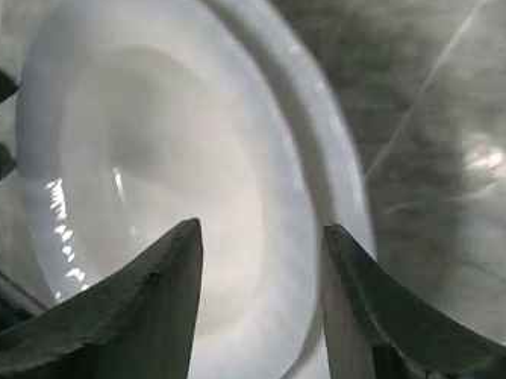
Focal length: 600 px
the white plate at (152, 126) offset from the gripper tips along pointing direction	0.11 meters
